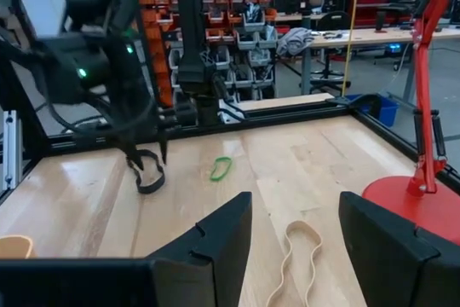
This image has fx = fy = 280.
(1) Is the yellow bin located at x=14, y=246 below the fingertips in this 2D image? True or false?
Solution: True.
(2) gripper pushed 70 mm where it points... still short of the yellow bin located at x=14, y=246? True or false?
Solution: True.
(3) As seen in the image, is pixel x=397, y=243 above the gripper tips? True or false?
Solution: False.
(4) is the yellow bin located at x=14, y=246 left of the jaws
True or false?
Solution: True.
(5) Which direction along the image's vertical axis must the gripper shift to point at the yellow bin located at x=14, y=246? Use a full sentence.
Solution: Per the wrist feed, pointing the jaws at the yellow bin located at x=14, y=246 needs a move down.
